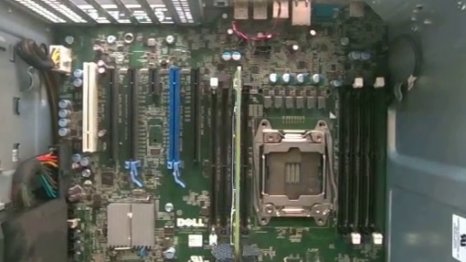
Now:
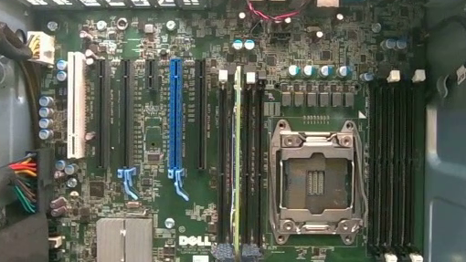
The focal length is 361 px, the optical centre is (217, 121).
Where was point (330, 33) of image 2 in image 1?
[305, 46]
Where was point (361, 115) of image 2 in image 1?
[332, 115]
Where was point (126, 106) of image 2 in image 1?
[132, 108]
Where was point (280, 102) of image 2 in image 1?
[262, 105]
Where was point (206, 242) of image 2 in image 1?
[199, 223]
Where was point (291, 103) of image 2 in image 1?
[271, 105]
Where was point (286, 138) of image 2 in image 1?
[267, 135]
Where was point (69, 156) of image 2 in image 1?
[84, 150]
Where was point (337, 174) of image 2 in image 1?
[311, 166]
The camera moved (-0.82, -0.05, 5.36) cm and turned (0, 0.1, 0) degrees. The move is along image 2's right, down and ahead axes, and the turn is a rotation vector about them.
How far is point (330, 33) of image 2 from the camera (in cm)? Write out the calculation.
In image 1: (305, 46)
Lens distortion: small
Without the rotation = (305, 46) rotated by (0, -0.1, 0) degrees = (304, 46)
Parallax in x = 304 - 330 = -26 px
Pixels from centre = 304 - 217 = 87 px
Depth = (focal length × move right - pixels from centre × move ahead) / parallax = (361 × (-0.82) - 87 × 5.36) / (-26) = (-296.02 - 466.32) / (-26) = -762.34 / (-26) = 29.3 cm
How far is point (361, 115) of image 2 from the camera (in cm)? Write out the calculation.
In image 1: (332, 115)
Lens distortion: small
Without the rotation = (332, 115) rotated by (0, -0.1, 0) degrees = (331, 115)
Parallax in x = 331 - 361 = -30 px
Pixels from centre = 331 - 217 = 114 px
Depth = (focal length × move right - pixels from centre × move ahead) / parallax = (361 × (-0.82) - 114 × 5.36) / (-30) = (-296.02 - 611.04) / (-30) = -907.06 / (-30) = 30.2 cm
